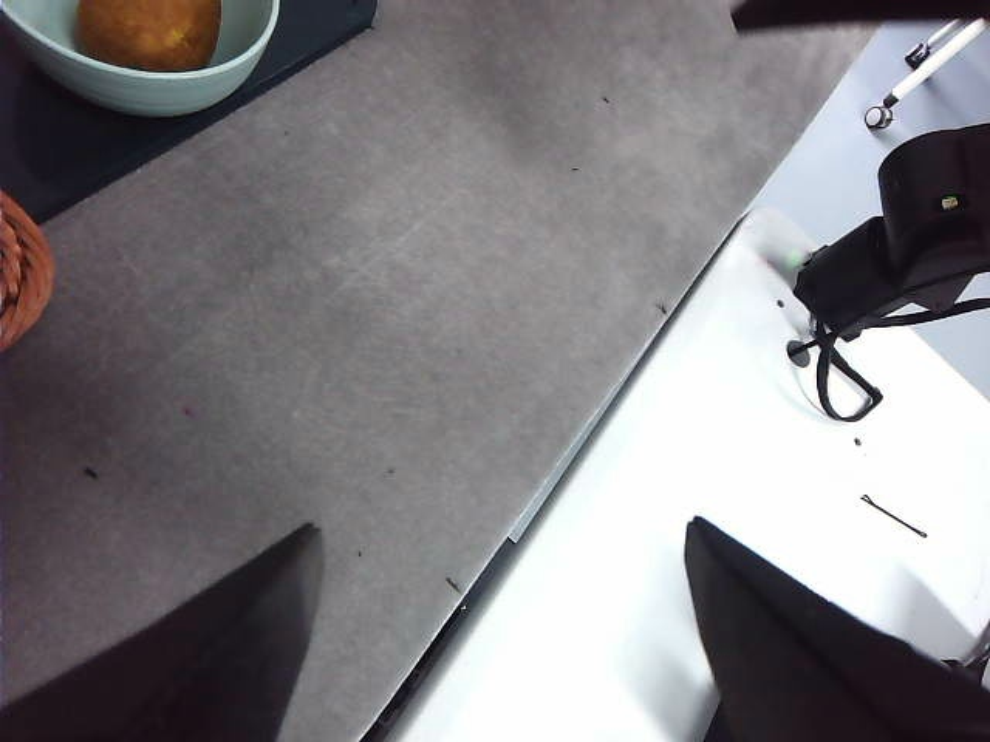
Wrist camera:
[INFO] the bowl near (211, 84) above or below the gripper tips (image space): above
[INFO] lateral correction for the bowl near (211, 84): 0.132 m to the left
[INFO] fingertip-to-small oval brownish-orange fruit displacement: 0.161 m to the left, then 0.101 m up, then 0.237 m forward
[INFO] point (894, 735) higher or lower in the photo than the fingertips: lower
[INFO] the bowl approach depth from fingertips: 0.232 m
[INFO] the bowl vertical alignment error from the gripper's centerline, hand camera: 0.081 m up
